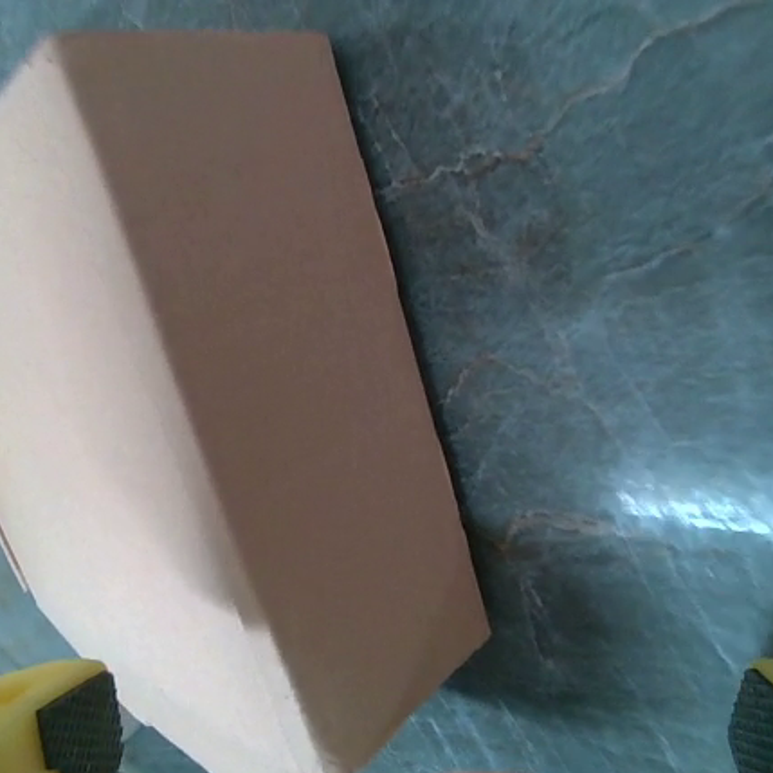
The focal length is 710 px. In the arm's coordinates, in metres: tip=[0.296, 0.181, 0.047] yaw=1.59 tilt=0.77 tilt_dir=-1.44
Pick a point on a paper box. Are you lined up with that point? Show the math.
Paper box: pixel (199, 361)
Going straight down, the gripper lands at: (560, 574)
Error right in the picture ~ -0.030 m
Error up in the picture ~ 0.042 m
Picture right, in the arm's axes = (cos(yaw), sin(yaw)) = (cos(1.59), sin(1.59)) = (-0.019, 1.000)
Picture up, in the arm's axes = (-sin(yaw), cos(yaw)) = (-1.000, -0.019)
Move = error right * picture right + error up * picture up = -0.030 * (-0.019, 1.000) + 0.042 * (-1.000, -0.019) = (-0.041, -0.031) m
Goal = tip + move = (0.296, 0.181) + (-0.041, -0.031) = (0.255, 0.150) m
Distance to move = sqrt((-0.041)**2 + (-0.031)**2) = 0.051 m
Lined up (within 0.02 m)? 0.051 >= 0.02, so no
